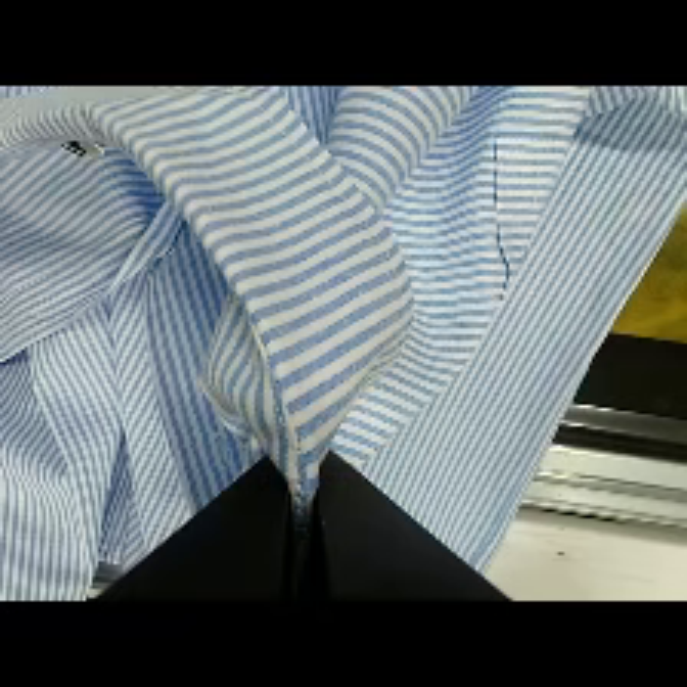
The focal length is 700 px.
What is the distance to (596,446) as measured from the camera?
0.420 meters

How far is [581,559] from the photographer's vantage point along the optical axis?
436 millimetres

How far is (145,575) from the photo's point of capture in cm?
14.6

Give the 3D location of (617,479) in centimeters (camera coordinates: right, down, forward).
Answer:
(19.2, 5.9, 42.3)

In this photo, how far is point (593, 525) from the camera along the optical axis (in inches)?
16.98

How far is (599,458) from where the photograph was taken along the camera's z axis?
0.421m

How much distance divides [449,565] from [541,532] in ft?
1.025

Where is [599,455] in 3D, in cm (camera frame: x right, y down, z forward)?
(18.0, 4.4, 42.1)

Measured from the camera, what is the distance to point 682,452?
16.28 inches

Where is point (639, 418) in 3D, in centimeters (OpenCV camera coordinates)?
(20.0, 2.2, 41.2)

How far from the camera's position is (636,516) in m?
0.427

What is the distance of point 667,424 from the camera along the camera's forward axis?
41.1 cm

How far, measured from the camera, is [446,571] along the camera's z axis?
14.9cm
